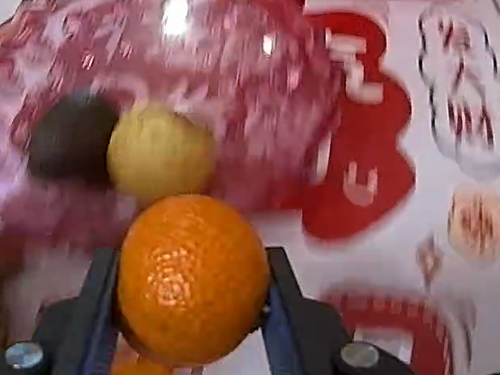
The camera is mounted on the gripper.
Which is physically smaller: the small orange at 191,279, or the yellowish round fruit at 163,145?
Answer:
the small orange
To end up at the dark round fruit at 70,136, should the small orange at 191,279 be nudged left or right?
Answer:
left
The dark round fruit at 70,136 stays where it is. Does the yellowish round fruit at 163,145 need to be moved left or right to reach it?
Answer:
left
From where the camera sits, is the dark round fruit at 70,136 farther or closer than the small orange at 191,279?
Answer:
farther
If the robot picked up the yellowish round fruit at 163,145 and set it down at the small orange at 191,279, would the object move farther from the camera or closer to the camera?
Answer:
closer
To get to the small orange at 191,279, does the yellowish round fruit at 163,145 need to travel up or down in the frame?
Answer:
down
Compared to the dark round fruit at 70,136, is the small orange at 191,279 down or up on screen?
Answer:
down
